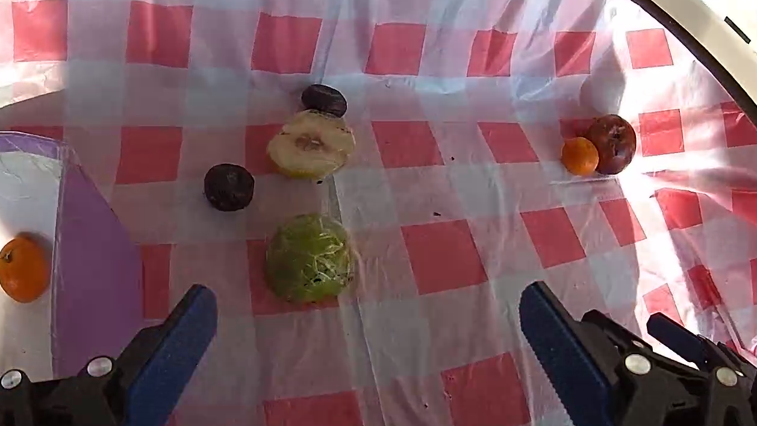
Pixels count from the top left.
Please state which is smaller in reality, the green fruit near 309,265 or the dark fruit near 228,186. dark fruit
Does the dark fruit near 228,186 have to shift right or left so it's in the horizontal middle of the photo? right
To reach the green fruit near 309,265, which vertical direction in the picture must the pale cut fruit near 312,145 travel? down
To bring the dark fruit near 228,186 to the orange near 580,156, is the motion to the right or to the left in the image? right
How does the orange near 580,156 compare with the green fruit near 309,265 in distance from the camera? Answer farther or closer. farther
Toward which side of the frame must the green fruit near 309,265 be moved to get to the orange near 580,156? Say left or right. right
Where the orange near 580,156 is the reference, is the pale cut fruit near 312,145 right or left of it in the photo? left
